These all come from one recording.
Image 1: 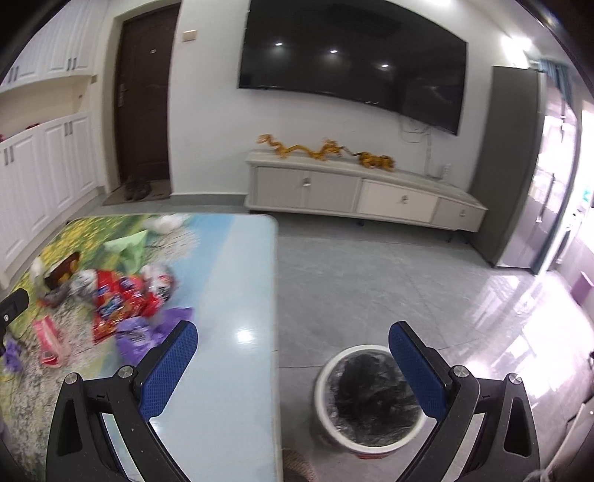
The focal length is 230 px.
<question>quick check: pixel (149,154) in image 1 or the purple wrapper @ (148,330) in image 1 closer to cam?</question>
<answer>The purple wrapper @ (148,330) in image 1</answer>
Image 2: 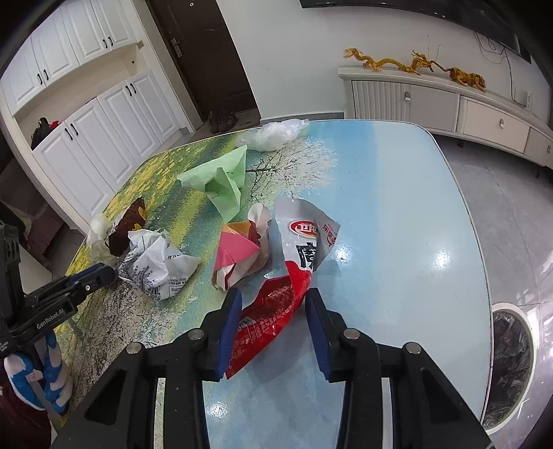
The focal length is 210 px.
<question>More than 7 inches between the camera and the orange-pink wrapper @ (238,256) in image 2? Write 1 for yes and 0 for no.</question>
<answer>0</answer>
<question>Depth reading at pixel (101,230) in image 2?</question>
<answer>Around 10.2 inches</answer>
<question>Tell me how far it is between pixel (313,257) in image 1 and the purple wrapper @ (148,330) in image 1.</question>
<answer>Around 39.6 inches</answer>
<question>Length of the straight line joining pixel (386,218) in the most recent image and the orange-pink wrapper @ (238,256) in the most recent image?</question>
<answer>Around 4.6 inches</answer>
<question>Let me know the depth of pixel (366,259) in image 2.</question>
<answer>Around 5.4 inches</answer>
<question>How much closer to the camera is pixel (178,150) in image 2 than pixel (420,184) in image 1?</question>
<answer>35.0 inches</answer>
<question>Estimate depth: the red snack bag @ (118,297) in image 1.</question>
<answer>Around 7.8 inches</answer>
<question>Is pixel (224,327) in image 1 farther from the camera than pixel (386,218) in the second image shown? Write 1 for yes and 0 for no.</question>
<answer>1</answer>
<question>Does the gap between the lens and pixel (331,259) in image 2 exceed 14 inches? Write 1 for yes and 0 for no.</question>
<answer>0</answer>
